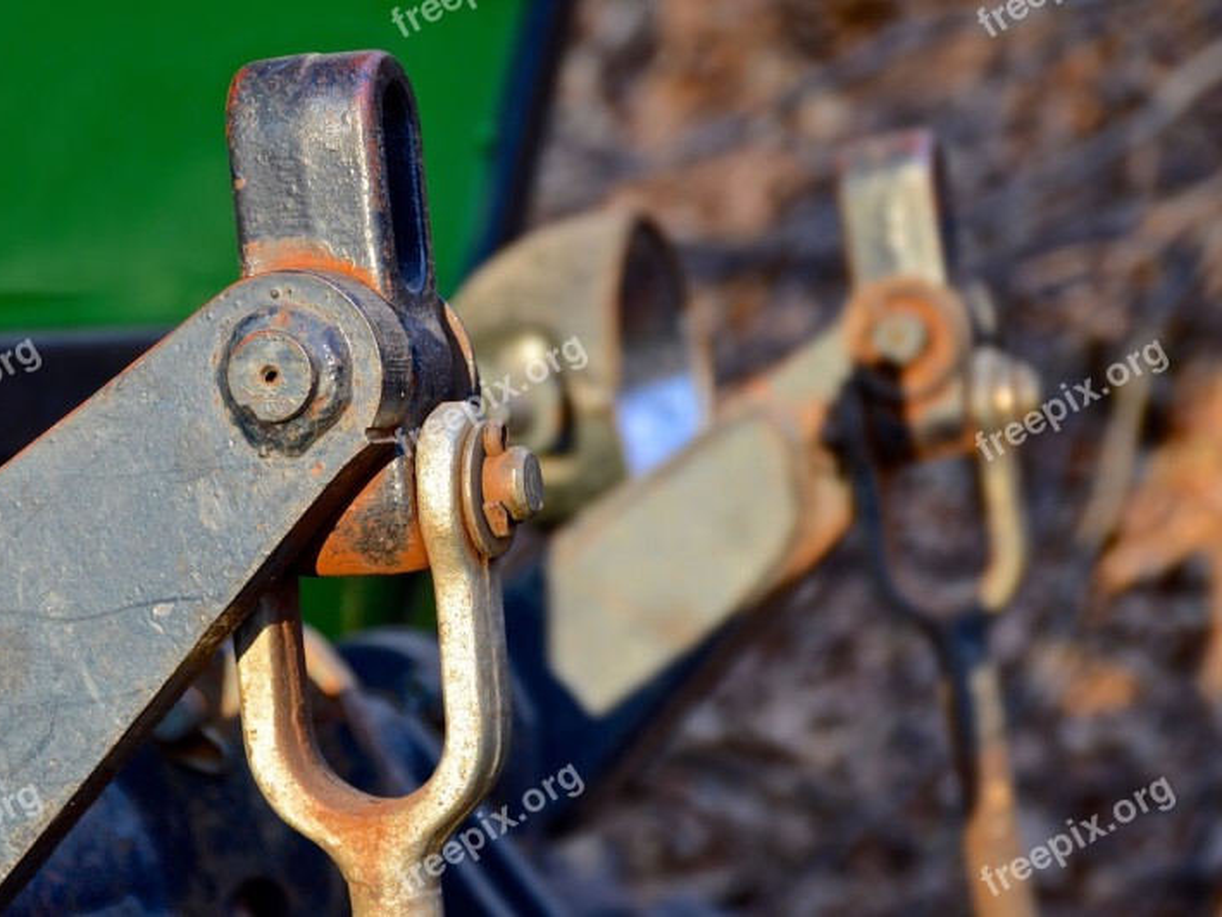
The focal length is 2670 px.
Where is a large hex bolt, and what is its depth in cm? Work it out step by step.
Location: (509, 481)
Edges: (497, 421), (512, 533)
Size in the image = √((512 − 497)² + (533 − 421)²) = 113 px
Actual size ≈ 3.8 cm
Depth = focal length × actual size ÷ size in the image = 2670 × 3.8 ÷ 113 = 89.8 cm
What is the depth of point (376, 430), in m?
0.881
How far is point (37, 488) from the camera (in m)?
0.893
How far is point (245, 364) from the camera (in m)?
0.878
